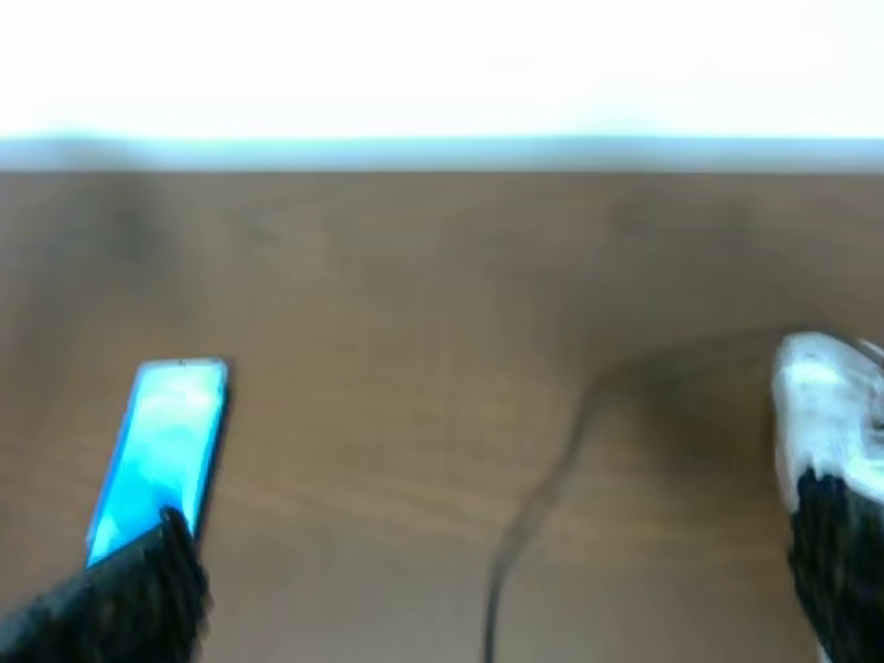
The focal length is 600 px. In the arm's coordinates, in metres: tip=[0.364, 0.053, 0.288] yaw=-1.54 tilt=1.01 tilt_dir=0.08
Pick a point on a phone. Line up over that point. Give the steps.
Phone: pixel (168, 452)
Going straight down, the gripper lands: below the image
Offset right in the image ≈ -0.243 m
Offset up in the image ≈ 0.134 m
Image right, in the arm's axes = (cos(yaw), sin(yaw)) = (cos(-1.54), sin(-1.54)) = (0.031, -1.000)
Image up, in the arm's axes = (-sin(yaw), cos(yaw)) = (1.000, 0.031)
Move = offset right × image right + offset up × image up = -0.243 × (0.031, -1.000) + 0.134 × (1.000, 0.031) = (0.126, 0.247) m
Target = tip + move = (0.364, 0.053) + (0.126, 0.247) = (0.490, 0.300) m
Distance to move = √(0.126² + 0.247²) = 0.277 m
Lined up before the move (within 0.02 m)? 0.277 ≥ 0.02, so no
